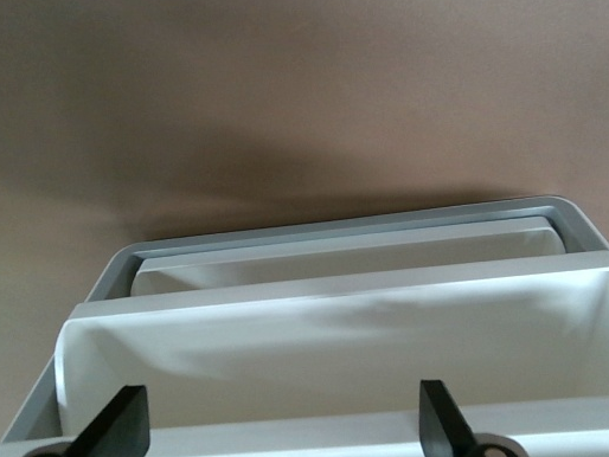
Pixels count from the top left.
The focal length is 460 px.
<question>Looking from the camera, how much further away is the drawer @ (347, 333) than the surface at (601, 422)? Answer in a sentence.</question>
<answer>Compared with the surface at (601, 422), the drawer @ (347, 333) is farther from the lens by 74 millimetres.</answer>
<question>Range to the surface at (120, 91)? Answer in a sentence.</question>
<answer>The picture puts the surface at (120, 91) at a depth of 246 millimetres.</answer>
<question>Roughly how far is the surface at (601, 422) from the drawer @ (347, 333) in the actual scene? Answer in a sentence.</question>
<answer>In the real scene, the surface at (601, 422) and the drawer @ (347, 333) are separated by 104 millimetres, point to point.</answer>
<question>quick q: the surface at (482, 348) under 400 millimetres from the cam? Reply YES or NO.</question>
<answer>YES.</answer>
